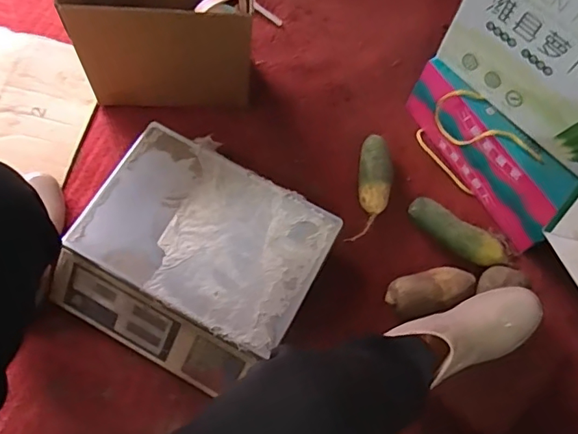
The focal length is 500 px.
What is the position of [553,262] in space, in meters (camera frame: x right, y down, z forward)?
(0.452, 0.078, 0.852)

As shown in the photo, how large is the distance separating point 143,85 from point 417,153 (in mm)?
493

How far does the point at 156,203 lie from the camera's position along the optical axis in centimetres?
72.5

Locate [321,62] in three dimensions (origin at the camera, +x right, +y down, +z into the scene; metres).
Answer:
(0.063, -0.303, 0.976)

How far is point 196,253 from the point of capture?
2.299 feet

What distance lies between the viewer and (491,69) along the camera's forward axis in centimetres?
75.2

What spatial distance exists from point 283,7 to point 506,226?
61.1 cm

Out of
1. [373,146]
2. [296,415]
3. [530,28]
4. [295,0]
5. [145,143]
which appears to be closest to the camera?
[296,415]

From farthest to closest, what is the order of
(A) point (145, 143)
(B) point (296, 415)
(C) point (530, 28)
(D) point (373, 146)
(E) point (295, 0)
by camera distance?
(E) point (295, 0)
(D) point (373, 146)
(A) point (145, 143)
(C) point (530, 28)
(B) point (296, 415)

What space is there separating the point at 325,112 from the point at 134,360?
0.540m

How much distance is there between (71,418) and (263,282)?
1.098 feet

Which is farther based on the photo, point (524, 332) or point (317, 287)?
point (317, 287)

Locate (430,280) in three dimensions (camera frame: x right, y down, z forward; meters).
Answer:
(0.215, 0.096, 0.756)

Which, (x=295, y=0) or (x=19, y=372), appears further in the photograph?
(x=295, y=0)

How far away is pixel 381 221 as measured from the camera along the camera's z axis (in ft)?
2.693

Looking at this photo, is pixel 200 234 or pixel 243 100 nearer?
pixel 200 234

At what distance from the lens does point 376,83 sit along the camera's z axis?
96.6cm

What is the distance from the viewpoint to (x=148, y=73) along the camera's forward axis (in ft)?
2.493

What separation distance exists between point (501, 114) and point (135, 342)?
2.156 ft

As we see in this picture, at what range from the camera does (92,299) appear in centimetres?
72.9

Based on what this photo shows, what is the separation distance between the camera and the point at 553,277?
0.842m

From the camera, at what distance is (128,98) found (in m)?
0.826

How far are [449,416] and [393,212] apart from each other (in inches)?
12.57
